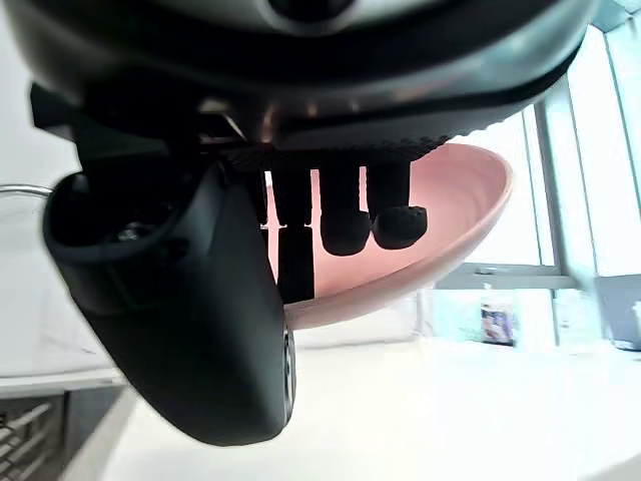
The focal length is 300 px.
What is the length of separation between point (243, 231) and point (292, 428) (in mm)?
287

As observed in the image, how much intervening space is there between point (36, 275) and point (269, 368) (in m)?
0.651

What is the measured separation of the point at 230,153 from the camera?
0.208 ft

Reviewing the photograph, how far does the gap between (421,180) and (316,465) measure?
0.722ft

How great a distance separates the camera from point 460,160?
0.596 feet

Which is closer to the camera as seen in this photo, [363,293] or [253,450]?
[363,293]

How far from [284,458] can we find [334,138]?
25.9cm

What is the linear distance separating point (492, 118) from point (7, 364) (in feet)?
2.331

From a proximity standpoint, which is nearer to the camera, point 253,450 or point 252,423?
point 252,423

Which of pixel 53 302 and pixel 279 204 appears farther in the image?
pixel 53 302

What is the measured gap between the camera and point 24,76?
53.0cm

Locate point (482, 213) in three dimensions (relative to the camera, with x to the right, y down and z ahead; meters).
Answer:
(0.082, -0.016, 0.159)

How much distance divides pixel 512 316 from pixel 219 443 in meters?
0.844

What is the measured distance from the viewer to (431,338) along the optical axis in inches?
32.15

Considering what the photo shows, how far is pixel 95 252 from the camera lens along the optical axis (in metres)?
0.042

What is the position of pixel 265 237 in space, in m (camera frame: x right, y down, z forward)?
(-0.021, -0.002, 0.105)

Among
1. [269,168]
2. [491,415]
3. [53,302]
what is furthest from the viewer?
[53,302]

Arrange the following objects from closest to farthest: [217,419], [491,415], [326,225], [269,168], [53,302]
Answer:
[217,419]
[269,168]
[326,225]
[491,415]
[53,302]

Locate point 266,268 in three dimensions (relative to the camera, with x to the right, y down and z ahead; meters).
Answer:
(-0.014, 0.006, 0.073)

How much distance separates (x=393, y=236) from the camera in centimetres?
11.3

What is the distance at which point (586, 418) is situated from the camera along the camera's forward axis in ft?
1.037

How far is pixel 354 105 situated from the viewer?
49 mm

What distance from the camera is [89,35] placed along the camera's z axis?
3.7 cm
